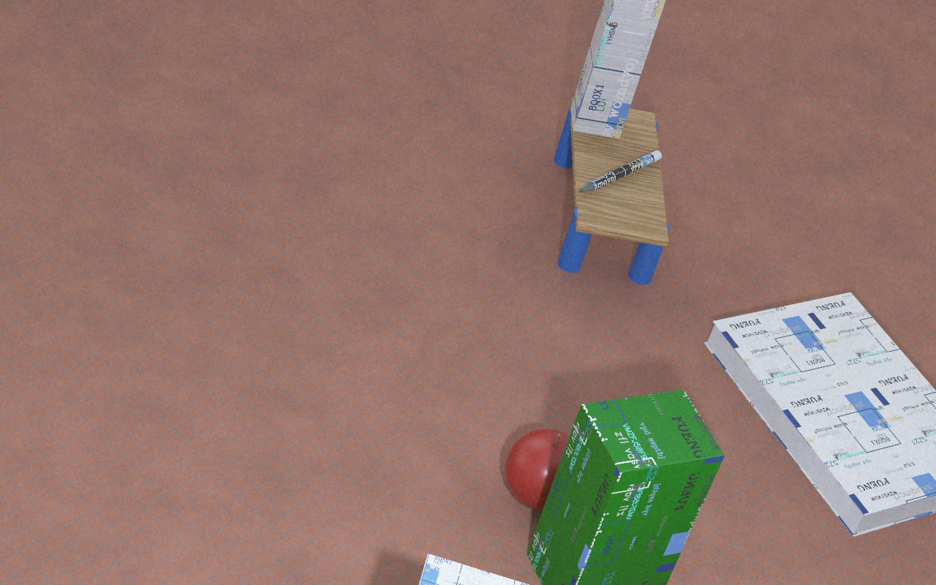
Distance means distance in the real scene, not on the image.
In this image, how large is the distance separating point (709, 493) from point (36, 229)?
596mm

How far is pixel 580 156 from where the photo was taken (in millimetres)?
1605

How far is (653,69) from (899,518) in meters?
0.616

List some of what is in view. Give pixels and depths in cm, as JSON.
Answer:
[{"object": "pen", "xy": [621, 171], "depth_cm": 158.6}]

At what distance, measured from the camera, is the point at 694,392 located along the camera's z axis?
1.492 m

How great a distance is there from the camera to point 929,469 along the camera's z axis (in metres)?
1.442

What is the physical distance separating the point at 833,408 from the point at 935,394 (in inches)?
4.13

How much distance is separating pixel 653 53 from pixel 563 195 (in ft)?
0.961

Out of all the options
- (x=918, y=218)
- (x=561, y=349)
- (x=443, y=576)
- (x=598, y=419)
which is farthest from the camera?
(x=918, y=218)

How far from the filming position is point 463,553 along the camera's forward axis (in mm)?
1307

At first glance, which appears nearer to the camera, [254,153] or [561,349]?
[561,349]

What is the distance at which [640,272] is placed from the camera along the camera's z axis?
5.168ft

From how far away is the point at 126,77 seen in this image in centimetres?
165.1

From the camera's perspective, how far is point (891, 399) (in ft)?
4.913

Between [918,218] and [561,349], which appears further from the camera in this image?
[918,218]

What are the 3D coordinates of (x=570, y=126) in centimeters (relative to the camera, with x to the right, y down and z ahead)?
(9.6, -15.5, 164.8)

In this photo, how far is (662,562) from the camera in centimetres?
127.3

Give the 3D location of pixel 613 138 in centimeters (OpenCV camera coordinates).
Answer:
(13.6, -14.3, 163.6)
